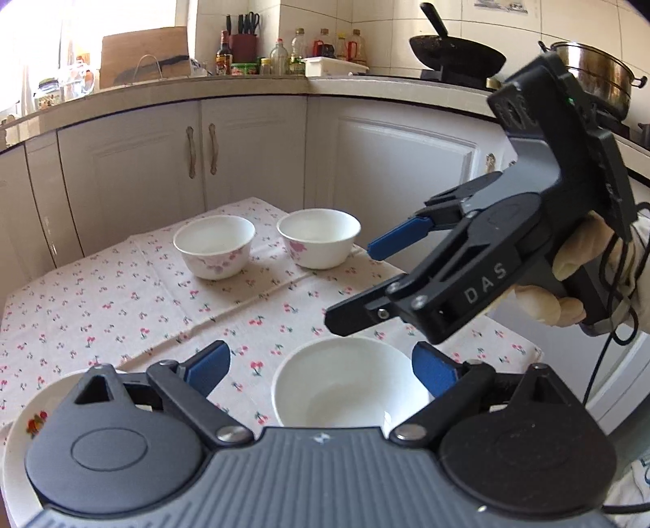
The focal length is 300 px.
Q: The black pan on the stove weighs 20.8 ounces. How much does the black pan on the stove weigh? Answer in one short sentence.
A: The black pan weighs 20.8 ounces.
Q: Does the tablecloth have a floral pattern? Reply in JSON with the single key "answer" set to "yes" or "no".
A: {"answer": "yes"}
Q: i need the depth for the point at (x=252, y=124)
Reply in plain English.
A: The point at (x=252, y=124) appears at a camera distance of 78.6 cm.
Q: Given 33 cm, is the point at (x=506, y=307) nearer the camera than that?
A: No
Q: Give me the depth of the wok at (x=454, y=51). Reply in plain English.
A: Relative to the camera, the wok at (x=454, y=51) sits at a depth of 59.7 cm.
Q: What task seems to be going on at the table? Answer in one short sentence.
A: Bowls are being arranged or stacked using hand-held grippers.
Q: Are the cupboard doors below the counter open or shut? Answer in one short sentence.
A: The cupboard doors are shut.
